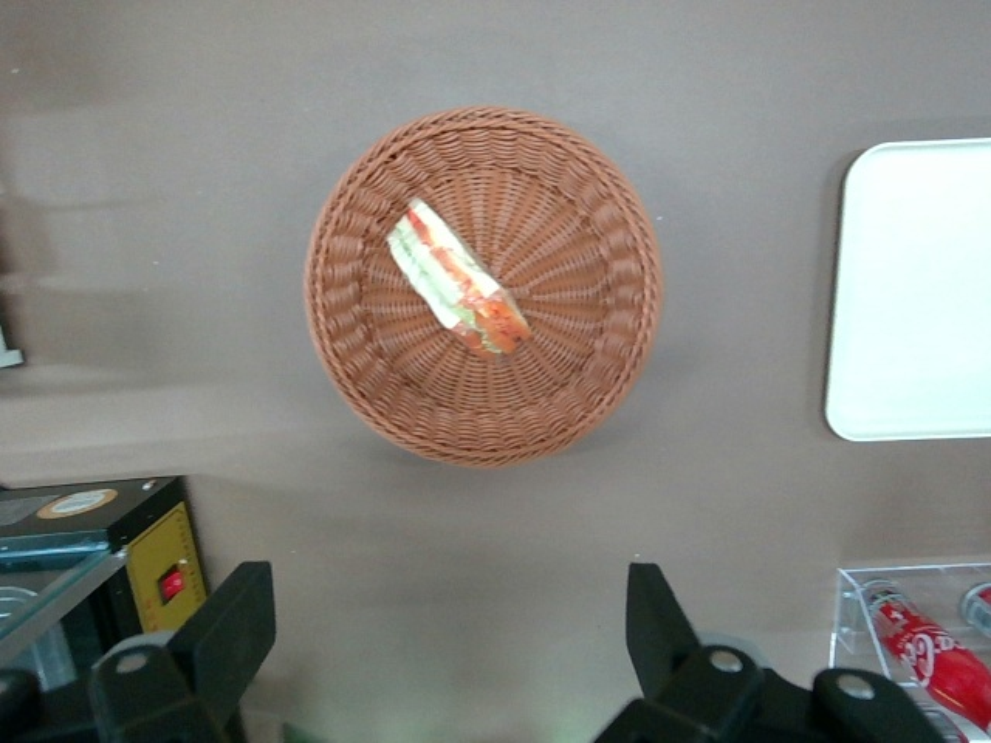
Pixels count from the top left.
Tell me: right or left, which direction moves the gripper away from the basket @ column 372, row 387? Right.
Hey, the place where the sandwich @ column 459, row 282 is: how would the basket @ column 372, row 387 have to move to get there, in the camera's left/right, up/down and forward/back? Right 8.1 centimetres / up 7.9 centimetres / back 7.9 centimetres.
